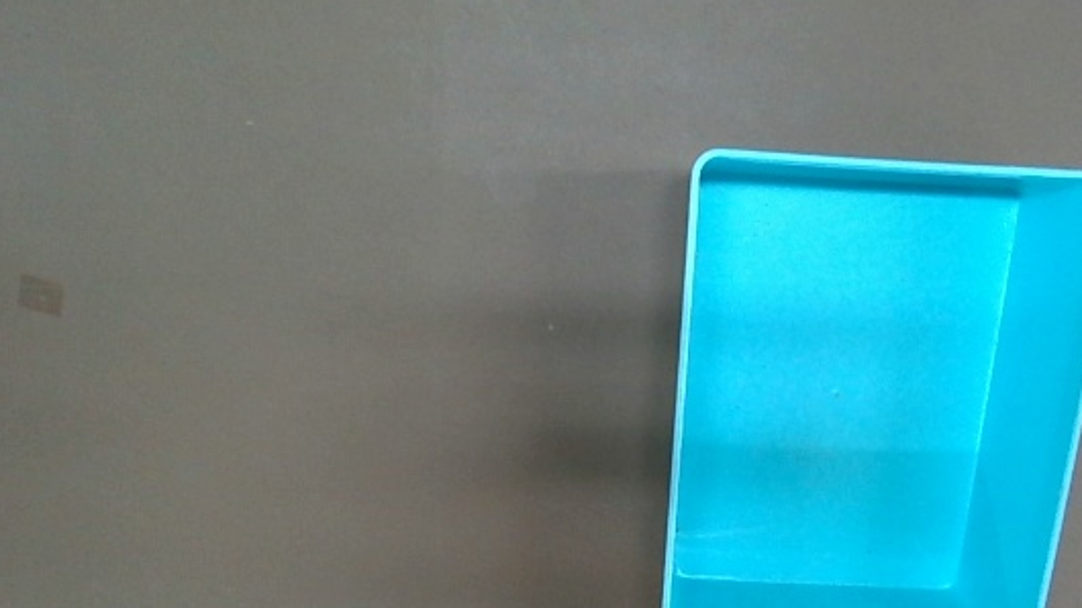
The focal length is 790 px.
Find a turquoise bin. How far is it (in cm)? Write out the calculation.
Position in the image: (891, 319)
Edges: (676, 405), (1079, 433)
Apparent size = √((1079 − 676)² + (433 − 405)²) = 404 px
Actual size ≈ 25.4 cm
Distance = focal length × actual size / apparent size = 790 × 25.4 / 404 = 49.7 cm
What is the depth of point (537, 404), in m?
0.56
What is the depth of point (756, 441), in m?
0.57
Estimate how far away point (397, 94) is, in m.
0.51
